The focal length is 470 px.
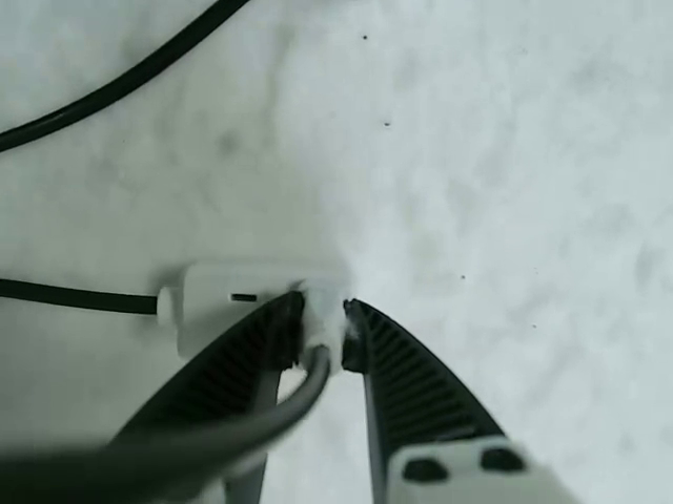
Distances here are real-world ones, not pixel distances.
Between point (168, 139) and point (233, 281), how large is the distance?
4.8 centimetres

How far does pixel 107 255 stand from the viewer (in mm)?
152

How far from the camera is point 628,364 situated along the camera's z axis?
162mm

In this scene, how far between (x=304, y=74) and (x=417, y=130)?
0.04m

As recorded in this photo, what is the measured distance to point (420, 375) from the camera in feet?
0.34

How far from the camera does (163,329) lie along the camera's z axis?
0.15m

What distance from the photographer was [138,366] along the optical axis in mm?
156

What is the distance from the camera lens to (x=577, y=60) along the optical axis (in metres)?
0.15

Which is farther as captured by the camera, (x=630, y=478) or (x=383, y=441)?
(x=630, y=478)

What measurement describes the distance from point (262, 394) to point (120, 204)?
8.4 centimetres

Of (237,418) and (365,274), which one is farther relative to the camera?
(365,274)

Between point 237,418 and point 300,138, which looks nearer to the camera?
point 237,418

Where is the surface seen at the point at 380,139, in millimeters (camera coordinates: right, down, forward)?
(10, -36, 149)

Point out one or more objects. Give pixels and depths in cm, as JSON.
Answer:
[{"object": "white plug", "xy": [323, 321], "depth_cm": 12.5}, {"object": "flat-lying white outlet socket", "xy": [227, 303], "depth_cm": 14.7}]

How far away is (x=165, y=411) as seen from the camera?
9.1 centimetres

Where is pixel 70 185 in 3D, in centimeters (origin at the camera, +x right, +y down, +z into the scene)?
(-8.6, -2.1, 14.8)

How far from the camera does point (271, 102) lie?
5.74 inches

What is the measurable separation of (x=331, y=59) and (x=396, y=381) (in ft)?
0.32
